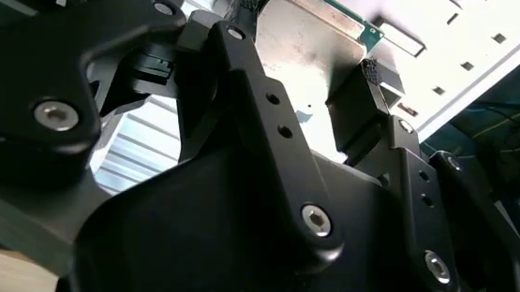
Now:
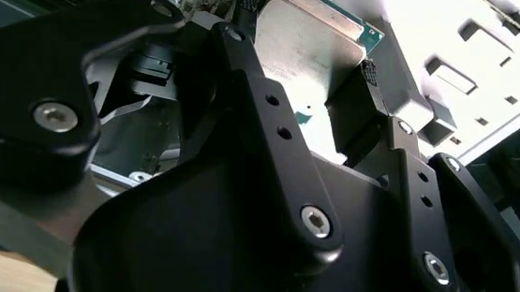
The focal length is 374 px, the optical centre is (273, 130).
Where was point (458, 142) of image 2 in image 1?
[415, 114]
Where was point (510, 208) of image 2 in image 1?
[498, 201]
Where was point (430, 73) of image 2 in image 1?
hidden
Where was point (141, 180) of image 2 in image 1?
hidden
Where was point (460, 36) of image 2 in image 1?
out of view
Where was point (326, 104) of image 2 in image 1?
moved
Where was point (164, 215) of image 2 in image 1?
on the gripper
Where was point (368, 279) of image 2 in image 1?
on the gripper
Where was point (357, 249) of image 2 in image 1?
on the gripper
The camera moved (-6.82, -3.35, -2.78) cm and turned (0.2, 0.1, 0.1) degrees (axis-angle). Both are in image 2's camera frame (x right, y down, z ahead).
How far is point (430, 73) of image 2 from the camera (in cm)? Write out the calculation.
In image 1: hidden, so can't triangulate
Estimated depth ≈ 39.2 cm
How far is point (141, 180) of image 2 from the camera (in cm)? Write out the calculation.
In image 1: hidden, so can't triangulate
Estimated depth ≈ 28.7 cm
